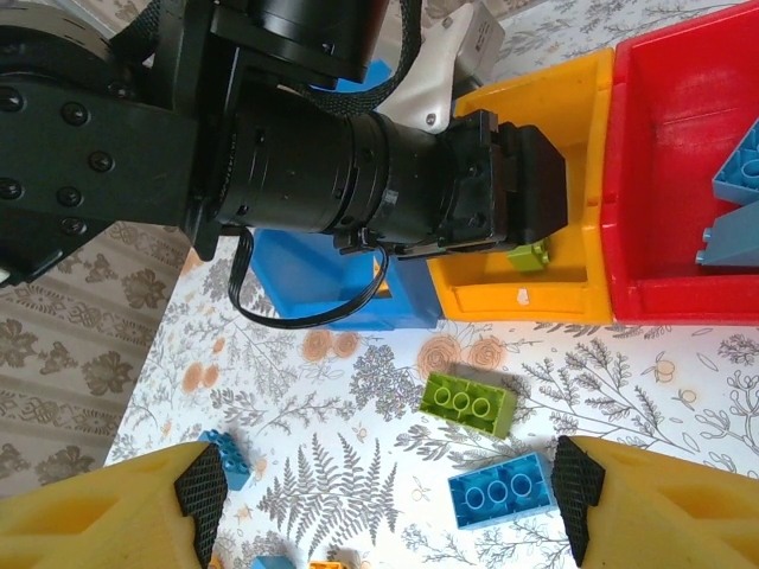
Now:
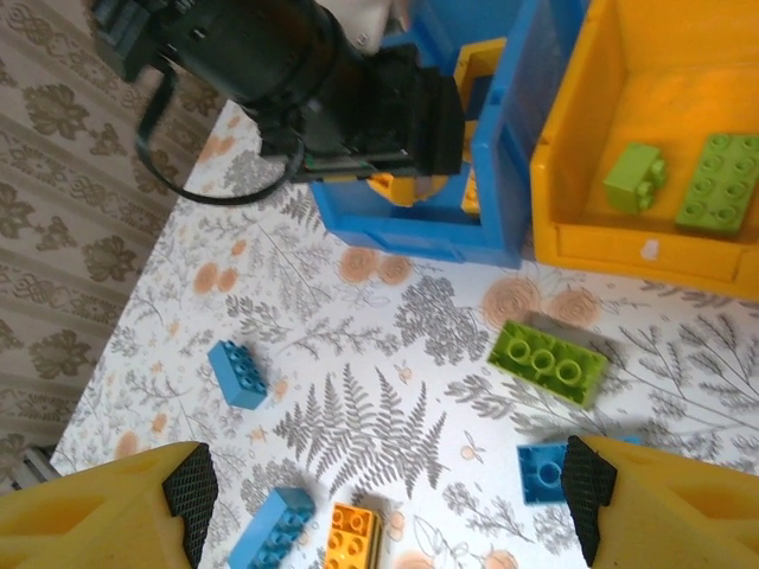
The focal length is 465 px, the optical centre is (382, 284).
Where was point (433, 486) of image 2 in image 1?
[392, 531]
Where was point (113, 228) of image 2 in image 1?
[109, 344]
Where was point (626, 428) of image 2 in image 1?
[536, 448]
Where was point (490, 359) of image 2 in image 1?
[421, 408]
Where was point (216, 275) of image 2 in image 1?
[201, 373]
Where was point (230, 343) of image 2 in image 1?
[214, 431]
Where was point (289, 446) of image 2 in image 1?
[272, 518]
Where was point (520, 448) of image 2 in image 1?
[450, 480]
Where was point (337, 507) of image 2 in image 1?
[313, 565]
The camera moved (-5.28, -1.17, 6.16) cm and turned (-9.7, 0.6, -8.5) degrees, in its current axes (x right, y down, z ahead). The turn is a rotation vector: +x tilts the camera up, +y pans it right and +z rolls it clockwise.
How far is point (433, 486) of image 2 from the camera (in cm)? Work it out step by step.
In image 1: (392, 531)
Lens distortion: small
Corrected for the turn = (392, 531) rotated by (9.7, -0.6, 8.5) degrees = (358, 436)
Shift in x = 358 - 433 = -75 px
Pixels from centre = 358 - 382 = -24 px
Depth = (focal length * move right - pixels from centre * move ahead) / shift = (465 * (-5.28) - (-24) * 6.16) / (-75) = (-2455.2 - (-147.84)) / (-75) = -2307.36 / (-75) = 30.8 cm
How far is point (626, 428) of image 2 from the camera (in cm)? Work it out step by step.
In image 1: (536, 448)
Lens distortion: small
Corrected for the turn = (536, 448) rotated by (9.7, -0.6, 8.5) degrees = (505, 383)
Shift in x = 505 - 626 = -121 px
Pixels from centre = 505 - 382 = 123 px
Depth = (focal length * move right - pixels from centre * move ahead) / shift = (465 * (-5.28) - 123 * 6.16) / (-121) = (-2455.2 - 757.68) / (-121) = -3212.88 / (-121) = 26.6 cm
